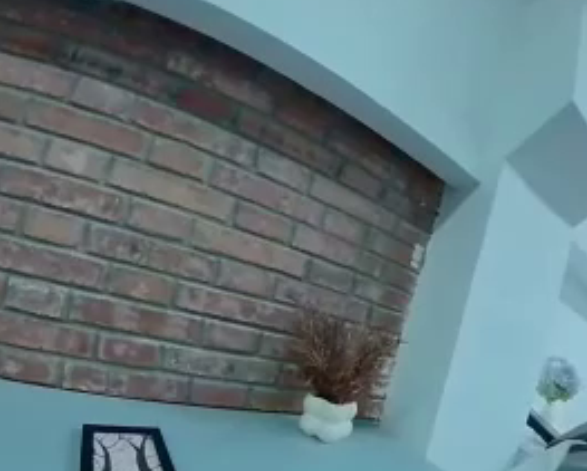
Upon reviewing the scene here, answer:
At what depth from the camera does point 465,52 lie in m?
0.79

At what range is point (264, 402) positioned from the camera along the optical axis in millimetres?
689

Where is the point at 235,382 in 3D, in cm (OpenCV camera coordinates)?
(-13.3, 28.9, 67.7)

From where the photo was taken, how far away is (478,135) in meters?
0.79

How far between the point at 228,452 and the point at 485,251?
0.67 metres

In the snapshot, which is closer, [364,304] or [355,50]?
[355,50]

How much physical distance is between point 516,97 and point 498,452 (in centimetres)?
98.6

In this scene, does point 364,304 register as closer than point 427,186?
Yes

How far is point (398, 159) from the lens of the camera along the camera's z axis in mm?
859

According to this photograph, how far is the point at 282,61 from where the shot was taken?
676 mm

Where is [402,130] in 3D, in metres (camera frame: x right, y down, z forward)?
(0.220, -0.236, 0.734)

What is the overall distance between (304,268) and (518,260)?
1.765 feet

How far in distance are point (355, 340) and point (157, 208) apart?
1.430 ft

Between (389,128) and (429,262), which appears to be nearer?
(389,128)

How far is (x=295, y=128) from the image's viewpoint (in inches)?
30.33

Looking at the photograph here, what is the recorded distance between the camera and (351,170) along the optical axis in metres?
0.81

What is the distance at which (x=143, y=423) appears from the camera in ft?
1.67

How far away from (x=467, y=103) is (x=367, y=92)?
0.29 meters

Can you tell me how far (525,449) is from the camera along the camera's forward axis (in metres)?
0.69

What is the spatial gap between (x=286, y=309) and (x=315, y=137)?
0.38m

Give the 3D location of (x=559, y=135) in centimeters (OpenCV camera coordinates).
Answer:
(59.1, -29.2, 66.9)
